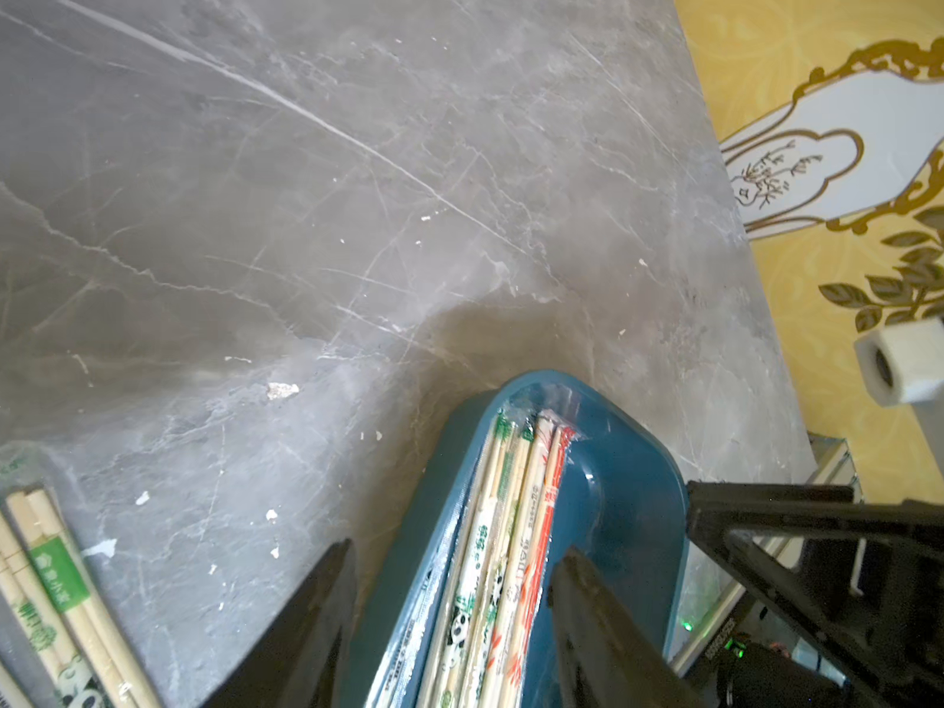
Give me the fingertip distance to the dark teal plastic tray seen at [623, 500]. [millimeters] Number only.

215

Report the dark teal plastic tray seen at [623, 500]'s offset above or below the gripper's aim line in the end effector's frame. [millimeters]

down: 120

